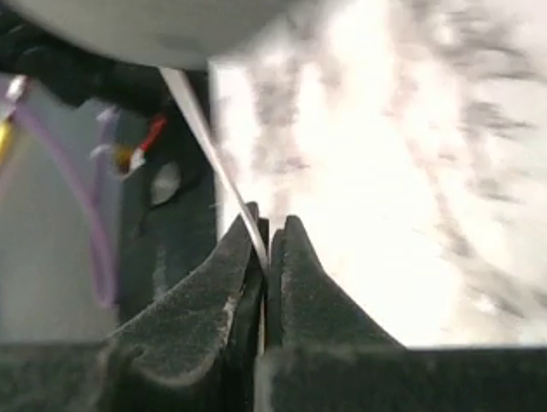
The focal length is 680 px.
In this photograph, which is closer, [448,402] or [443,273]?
[448,402]

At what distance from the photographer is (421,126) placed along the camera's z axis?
1.090 ft

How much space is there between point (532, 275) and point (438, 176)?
0.223ft

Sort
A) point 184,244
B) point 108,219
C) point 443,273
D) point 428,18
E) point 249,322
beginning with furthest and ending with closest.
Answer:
point 108,219 → point 184,244 → point 428,18 → point 443,273 → point 249,322

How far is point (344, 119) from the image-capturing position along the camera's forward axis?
1.237ft

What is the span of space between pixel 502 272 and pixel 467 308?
0.022m

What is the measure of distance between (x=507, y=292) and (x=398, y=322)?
0.058 meters

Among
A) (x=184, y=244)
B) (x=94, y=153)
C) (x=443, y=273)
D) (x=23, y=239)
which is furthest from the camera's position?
(x=23, y=239)

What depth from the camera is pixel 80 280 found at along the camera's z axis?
589 millimetres

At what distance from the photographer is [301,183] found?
1.294 ft

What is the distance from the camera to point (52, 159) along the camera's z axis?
2.339ft

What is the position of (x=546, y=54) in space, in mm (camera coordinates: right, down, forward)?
(118, -65, 285)

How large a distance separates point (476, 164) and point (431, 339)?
8.0 cm

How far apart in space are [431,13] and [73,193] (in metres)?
0.416

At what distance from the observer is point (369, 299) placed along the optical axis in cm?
33.4

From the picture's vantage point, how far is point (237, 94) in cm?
47.0

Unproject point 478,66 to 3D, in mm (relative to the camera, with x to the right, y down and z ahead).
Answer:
(96, -65, 312)

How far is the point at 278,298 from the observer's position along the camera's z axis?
3.88 inches

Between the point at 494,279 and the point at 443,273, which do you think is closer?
the point at 494,279

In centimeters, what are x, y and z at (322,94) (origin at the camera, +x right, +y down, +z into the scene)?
(2.9, -6.6, 39.9)

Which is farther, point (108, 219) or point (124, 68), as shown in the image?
point (108, 219)

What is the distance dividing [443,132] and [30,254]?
505 mm

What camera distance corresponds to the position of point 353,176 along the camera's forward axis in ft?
1.186
